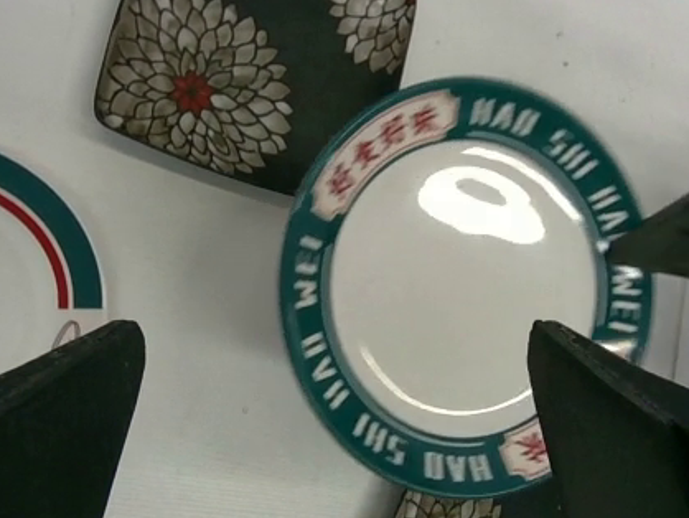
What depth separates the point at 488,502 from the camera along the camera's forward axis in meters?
0.48

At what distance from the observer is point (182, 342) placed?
0.41 metres

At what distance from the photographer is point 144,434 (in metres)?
0.40

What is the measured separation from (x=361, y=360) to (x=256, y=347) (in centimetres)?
14.7

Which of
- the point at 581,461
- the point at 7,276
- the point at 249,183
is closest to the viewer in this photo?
the point at 581,461

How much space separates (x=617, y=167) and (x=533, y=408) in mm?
130

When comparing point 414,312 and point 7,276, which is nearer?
point 414,312

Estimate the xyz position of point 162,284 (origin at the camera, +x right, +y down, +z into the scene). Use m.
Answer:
(-0.116, 0.016, 0.413)

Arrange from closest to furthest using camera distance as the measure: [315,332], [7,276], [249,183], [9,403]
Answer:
[9,403] → [315,332] → [7,276] → [249,183]

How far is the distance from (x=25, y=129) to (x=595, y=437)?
0.39 m

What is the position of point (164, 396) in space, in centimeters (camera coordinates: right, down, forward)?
(-11.3, 8.6, 40.6)

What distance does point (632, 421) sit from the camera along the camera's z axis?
94 mm

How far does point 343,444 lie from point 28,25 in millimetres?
321

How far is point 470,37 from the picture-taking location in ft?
1.72

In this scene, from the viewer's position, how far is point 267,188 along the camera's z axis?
1.392 feet

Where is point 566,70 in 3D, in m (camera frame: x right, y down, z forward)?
(0.194, -0.165, 0.559)

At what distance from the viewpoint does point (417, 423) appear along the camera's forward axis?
0.30 meters

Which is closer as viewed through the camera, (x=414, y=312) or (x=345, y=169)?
(x=345, y=169)

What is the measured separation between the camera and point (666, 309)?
1.872ft

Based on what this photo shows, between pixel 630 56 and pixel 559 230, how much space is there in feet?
1.13

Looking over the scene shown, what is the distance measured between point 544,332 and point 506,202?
20.0 centimetres

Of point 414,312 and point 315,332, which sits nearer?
point 315,332

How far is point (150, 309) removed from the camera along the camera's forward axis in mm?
409
